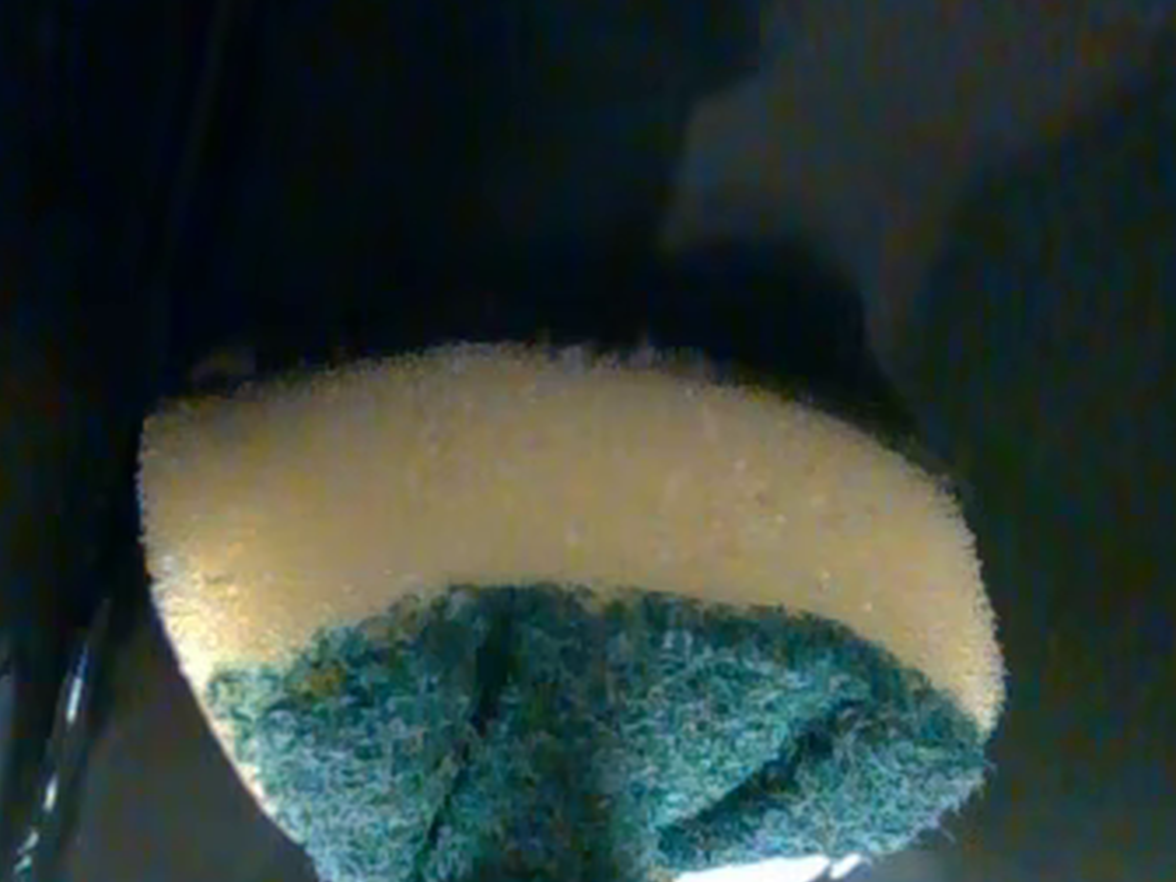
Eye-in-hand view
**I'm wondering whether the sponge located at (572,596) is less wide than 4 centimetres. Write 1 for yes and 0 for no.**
0

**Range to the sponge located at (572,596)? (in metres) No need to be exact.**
In this image, the depth of the sponge located at (572,596) is roughly 0.07 metres.

